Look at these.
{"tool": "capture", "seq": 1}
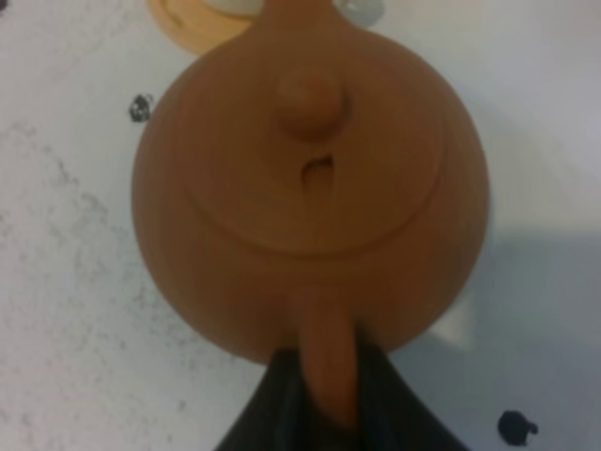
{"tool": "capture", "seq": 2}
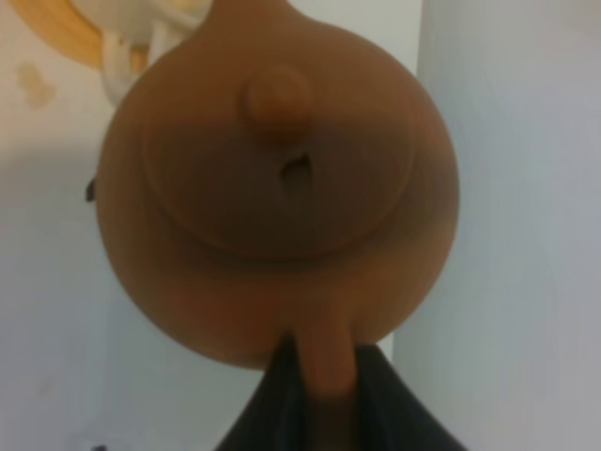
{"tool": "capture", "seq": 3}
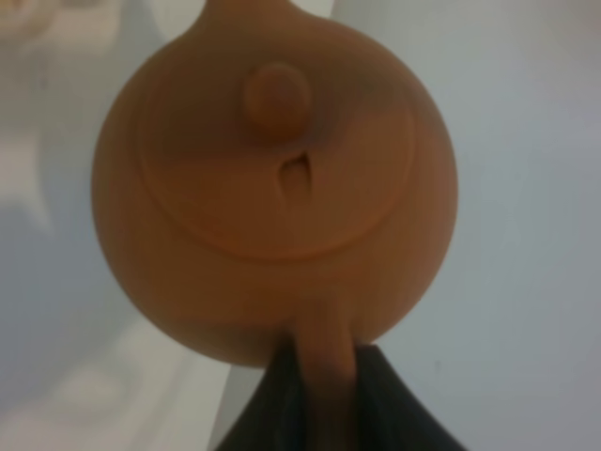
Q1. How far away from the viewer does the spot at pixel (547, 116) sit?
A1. Approx. 34.7 cm

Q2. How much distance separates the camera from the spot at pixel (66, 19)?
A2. Approx. 19.8 cm

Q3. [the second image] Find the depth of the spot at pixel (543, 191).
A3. Approx. 32.4 cm

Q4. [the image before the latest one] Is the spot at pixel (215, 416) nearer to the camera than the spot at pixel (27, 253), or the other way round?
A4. The spot at pixel (27, 253)

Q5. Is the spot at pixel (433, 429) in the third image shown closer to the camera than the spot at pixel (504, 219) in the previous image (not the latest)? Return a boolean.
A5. True

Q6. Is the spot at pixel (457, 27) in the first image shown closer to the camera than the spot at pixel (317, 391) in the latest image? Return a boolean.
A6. False

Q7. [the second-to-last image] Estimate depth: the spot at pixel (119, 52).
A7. Approx. 17.1 cm

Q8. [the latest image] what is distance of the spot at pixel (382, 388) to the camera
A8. Approx. 9.5 cm

